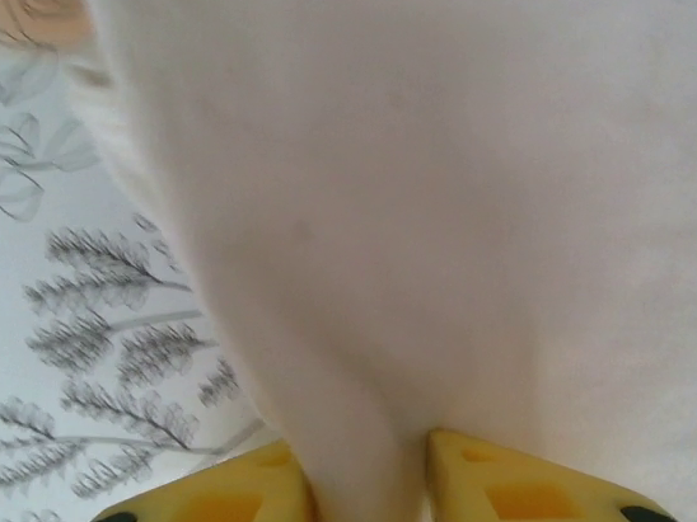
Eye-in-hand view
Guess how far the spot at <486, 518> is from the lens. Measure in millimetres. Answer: 60 mm.
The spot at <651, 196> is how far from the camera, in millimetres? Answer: 97 mm.
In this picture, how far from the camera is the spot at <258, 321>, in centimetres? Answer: 9.4 cm.
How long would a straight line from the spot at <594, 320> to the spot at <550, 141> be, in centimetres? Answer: 3.7 cm.
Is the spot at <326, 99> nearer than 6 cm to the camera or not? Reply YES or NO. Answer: NO.
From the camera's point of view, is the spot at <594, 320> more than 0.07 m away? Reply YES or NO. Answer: YES.
